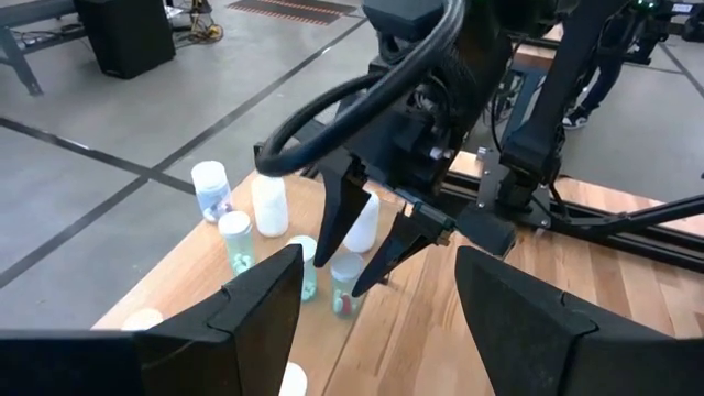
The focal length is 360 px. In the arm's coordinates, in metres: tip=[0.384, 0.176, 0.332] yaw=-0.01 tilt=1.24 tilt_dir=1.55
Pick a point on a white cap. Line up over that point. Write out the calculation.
White cap: at (209, 176)
Spot straight below the gripper: below the image
Gap right in the image ≈ -0.154 m
Gap up in the image ≈ 0.227 m
Image right, in the arm's axes = (cos(yaw), sin(yaw)) = (cos(-0.01), sin(-0.01)) = (1.000, -0.010)
Image up, in the arm's axes = (-sin(yaw), cos(yaw)) = (0.010, 1.000)
Move = gap right · image right + gap up · image up = -0.154 · (1.000, -0.010) + 0.227 · (0.010, 1.000) = (-0.152, 0.229) m
Target = tip + move = (0.384, 0.176) + (-0.152, 0.229) = (0.232, 0.405) m
Distance to move = √((-0.152)² + 0.229²) = 0.275 m
Lined up to begin with (within 0.02 m)? 0.275 ≥ 0.02, so no
